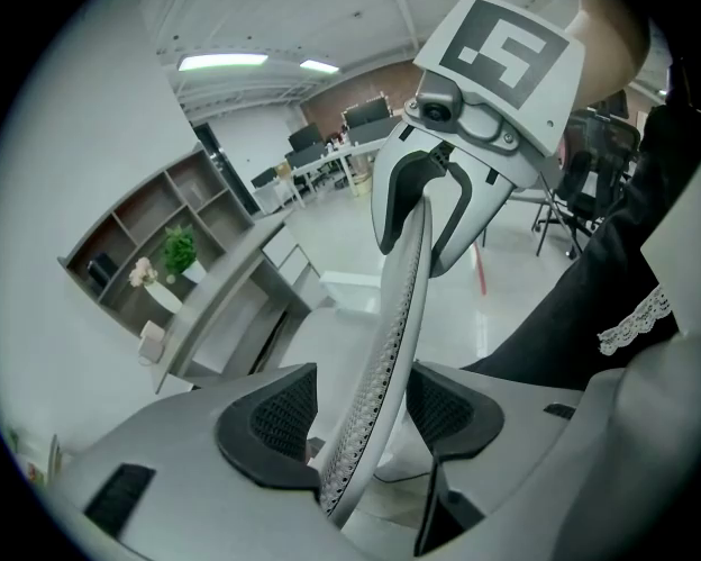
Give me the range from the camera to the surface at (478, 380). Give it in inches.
Approx. 2.1 in.
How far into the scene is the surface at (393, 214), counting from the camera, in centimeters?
Approx. 13.9 cm.
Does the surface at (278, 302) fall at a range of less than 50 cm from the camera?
No.
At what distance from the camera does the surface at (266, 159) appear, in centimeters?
Approx. 332.0 cm.
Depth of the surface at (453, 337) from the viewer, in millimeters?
Approx. 785 mm.
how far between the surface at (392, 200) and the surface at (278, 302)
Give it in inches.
Approx. 41.9 in.
